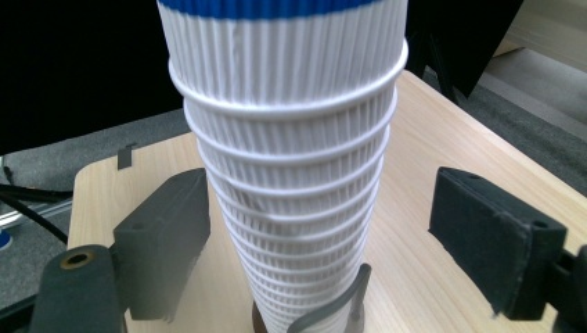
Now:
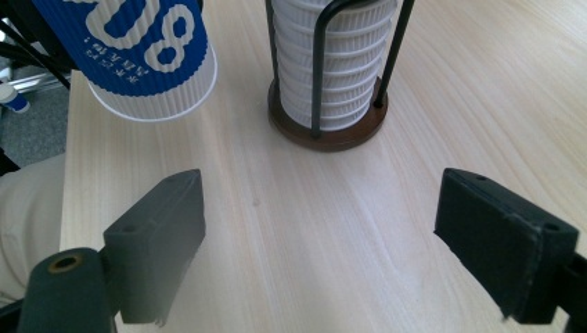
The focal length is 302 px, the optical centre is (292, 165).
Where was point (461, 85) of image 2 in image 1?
[427, 276]
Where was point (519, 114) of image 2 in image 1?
[484, 307]
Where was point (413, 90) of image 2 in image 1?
[385, 287]
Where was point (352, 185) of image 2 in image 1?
out of view
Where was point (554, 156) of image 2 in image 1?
out of view
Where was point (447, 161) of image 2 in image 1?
out of view
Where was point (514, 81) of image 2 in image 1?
hidden
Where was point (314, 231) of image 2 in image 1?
out of view
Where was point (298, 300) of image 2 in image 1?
out of view
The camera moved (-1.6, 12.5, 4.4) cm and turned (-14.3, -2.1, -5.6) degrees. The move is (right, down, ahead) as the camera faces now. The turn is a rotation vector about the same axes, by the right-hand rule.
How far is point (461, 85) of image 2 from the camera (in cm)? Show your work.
Same point in image 1: (427, 276)
Lens distortion: small
Without the rotation = (427, 276) rotated by (14.3, 2.1, 5.6) degrees = (424, 210)
Disparity in y = 210 - 85 = 125 px
Pixels from centre = 210 - 165 = 45 px
Depth = (focal length * move down - pixels from centre * move ahead) / disparity = (302 * 12.5 - 45 * 4.4) / 125 = (3775 - 198) / 125 = 3577 / 125 = 28.6 cm
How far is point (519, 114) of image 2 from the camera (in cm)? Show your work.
Same point in image 1: (484, 307)
Lens distortion: small
Without the rotation = (484, 307) rotated by (14.3, 2.1, 5.6) degrees = (472, 242)
Disparity in y = 242 - 114 = 128 px
Pixels from centre = 242 - 165 = 77 px
Depth = (focal length * move down - pixels from centre * move ahead) / disparity = (302 * 12.5 - 77 * 4.4) / 128 = (3775 - 338.8) / 128 = 3436.2 / 128 = 26.8 cm
